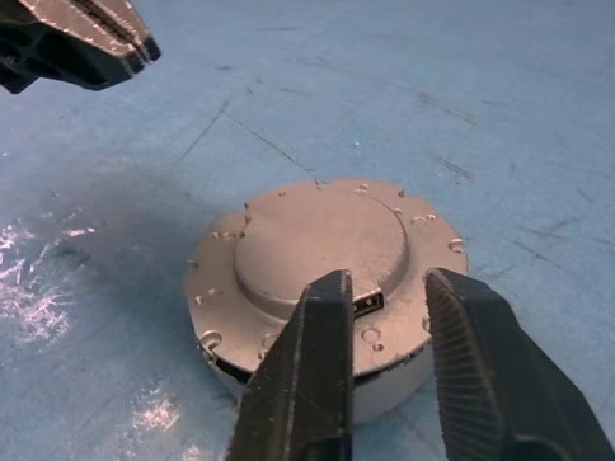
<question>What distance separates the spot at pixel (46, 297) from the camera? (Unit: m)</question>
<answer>Its depth is about 0.235 metres.</answer>
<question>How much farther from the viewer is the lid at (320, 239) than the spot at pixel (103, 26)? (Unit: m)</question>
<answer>Around 0.059 metres deeper.</answer>
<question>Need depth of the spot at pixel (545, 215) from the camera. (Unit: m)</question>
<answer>Close to 0.217 metres.</answer>
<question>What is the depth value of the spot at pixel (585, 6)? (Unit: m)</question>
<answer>Around 0.336 metres.</answer>
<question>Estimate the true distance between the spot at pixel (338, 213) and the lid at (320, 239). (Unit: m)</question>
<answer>My estimate is 0.013 metres.</answer>
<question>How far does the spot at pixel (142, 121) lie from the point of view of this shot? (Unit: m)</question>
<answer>I'd estimate 0.327 metres.</answer>
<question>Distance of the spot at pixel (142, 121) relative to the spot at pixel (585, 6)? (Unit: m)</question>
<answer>About 0.309 metres.</answer>
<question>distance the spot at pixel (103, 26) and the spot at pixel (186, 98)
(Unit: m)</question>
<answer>Looks like 0.237 metres.</answer>
